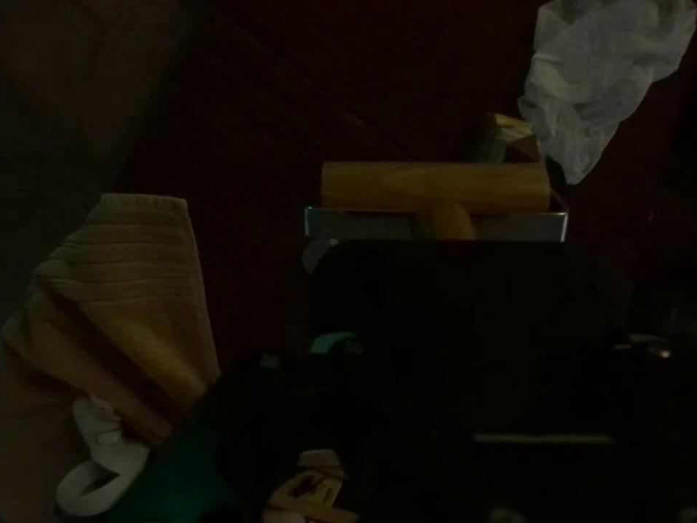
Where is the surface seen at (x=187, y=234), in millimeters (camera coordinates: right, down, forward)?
(-156, -27, 526)

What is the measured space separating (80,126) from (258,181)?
3.206 ft

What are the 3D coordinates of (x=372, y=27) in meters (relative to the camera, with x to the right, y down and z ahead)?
(0.020, -0.187, 0.425)

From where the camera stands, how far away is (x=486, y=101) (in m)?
0.44

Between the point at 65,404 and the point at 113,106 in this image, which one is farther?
the point at 113,106

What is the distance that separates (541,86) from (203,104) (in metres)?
0.28

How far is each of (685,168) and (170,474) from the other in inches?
19.55

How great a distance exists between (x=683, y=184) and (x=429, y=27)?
26.1 centimetres

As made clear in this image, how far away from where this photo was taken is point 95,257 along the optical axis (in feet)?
1.73

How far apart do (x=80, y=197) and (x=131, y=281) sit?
3.129ft

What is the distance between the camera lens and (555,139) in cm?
44.0

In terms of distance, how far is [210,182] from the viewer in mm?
502

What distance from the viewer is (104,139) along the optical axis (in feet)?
4.21

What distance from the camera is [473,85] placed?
0.44 meters

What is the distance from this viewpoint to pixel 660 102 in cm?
42.7

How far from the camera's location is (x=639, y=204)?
0.47 metres

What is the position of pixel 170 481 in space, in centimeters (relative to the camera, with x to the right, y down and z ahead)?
(-2.9, 3.6, 8.9)

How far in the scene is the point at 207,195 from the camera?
50.8 centimetres

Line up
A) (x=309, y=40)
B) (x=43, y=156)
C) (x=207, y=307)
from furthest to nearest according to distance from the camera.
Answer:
(x=43, y=156), (x=207, y=307), (x=309, y=40)

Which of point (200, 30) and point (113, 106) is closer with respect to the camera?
point (200, 30)

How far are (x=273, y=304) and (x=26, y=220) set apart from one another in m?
1.14

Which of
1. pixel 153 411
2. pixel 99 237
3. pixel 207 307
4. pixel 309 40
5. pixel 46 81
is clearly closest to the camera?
pixel 309 40

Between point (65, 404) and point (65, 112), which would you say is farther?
point (65, 112)
